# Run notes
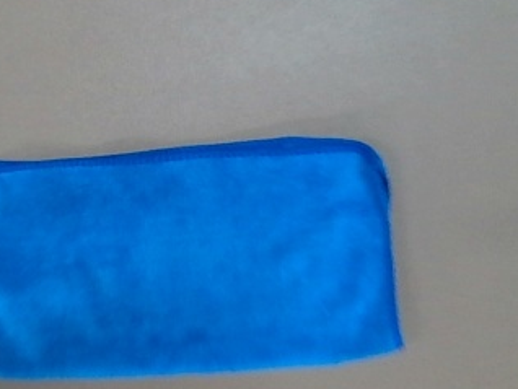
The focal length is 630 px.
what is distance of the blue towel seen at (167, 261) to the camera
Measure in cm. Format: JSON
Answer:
{"result_cm": 40.3}
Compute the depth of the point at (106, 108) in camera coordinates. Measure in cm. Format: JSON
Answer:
{"result_cm": 38.7}
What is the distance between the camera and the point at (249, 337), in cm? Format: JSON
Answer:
{"result_cm": 41.3}
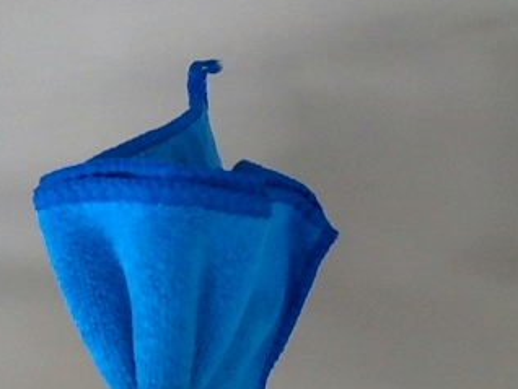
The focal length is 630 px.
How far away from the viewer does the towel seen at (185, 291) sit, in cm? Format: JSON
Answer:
{"result_cm": 14.7}
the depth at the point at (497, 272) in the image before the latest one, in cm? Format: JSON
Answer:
{"result_cm": 42.0}
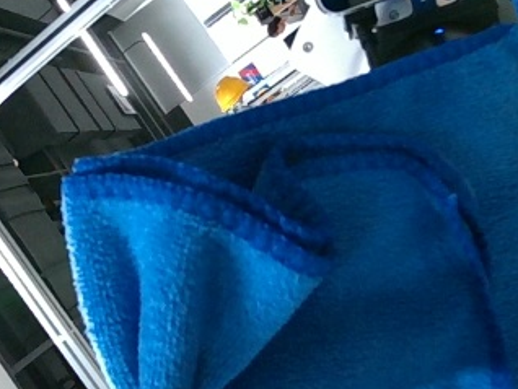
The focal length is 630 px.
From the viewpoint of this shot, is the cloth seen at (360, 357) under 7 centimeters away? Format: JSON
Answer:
{"result": false}
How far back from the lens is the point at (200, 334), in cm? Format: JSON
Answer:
{"result_cm": 13.4}
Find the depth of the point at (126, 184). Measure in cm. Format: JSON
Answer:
{"result_cm": 12.8}
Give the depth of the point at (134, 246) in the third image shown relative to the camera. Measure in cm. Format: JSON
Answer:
{"result_cm": 13.2}
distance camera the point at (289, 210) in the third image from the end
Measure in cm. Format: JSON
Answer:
{"result_cm": 40.3}
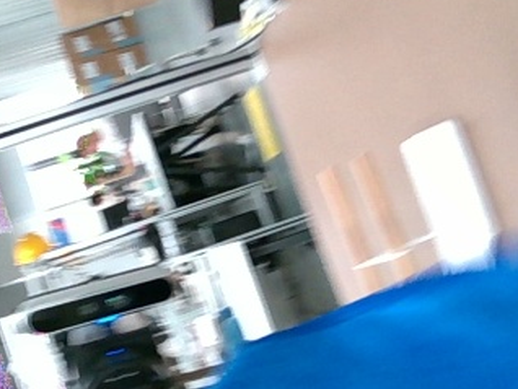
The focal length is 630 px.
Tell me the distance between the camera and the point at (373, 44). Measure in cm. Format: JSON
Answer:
{"result_cm": 75.6}
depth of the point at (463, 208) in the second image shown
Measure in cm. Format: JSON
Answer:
{"result_cm": 41.1}
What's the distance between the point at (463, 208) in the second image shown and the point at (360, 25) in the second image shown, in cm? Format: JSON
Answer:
{"result_cm": 13.3}
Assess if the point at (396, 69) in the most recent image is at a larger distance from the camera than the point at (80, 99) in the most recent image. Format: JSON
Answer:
{"result": false}
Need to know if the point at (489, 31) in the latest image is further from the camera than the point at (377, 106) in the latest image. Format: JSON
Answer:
{"result": false}
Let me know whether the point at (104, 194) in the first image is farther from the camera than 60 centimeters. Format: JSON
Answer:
{"result": false}
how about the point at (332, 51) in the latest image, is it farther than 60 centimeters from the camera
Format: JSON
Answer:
{"result": true}
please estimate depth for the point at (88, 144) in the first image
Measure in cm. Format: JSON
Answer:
{"result_cm": 39.0}
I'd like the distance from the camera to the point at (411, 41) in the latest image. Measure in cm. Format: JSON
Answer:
{"result_cm": 68.2}
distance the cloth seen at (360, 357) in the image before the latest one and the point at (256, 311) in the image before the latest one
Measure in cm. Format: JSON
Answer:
{"result_cm": 3.3}
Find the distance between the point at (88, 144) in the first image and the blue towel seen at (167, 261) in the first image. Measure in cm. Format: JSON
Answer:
{"result_cm": 9.0}
